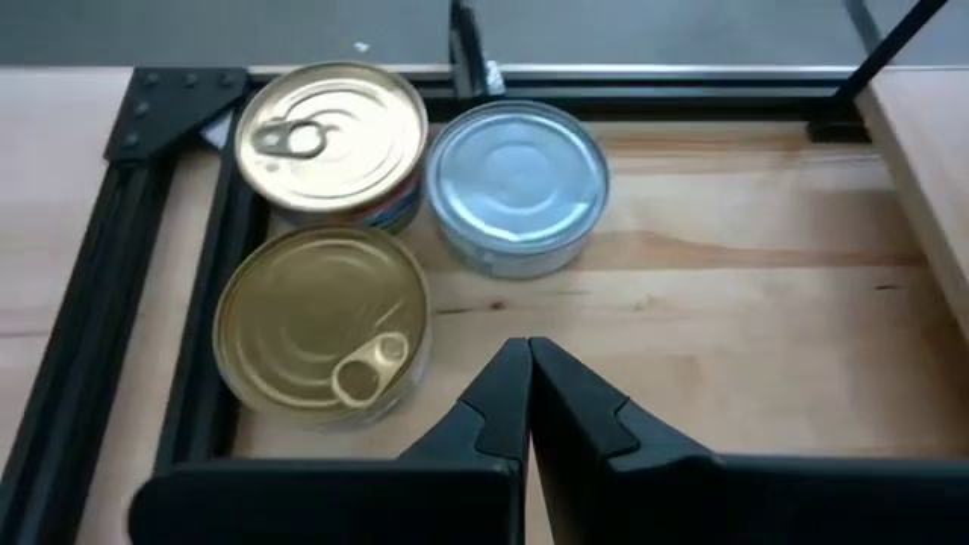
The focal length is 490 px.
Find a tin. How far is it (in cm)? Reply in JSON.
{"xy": [517, 174], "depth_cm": 23.0}
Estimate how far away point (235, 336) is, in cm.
19.2
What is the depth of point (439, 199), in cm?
22.0
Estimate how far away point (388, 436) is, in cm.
21.1
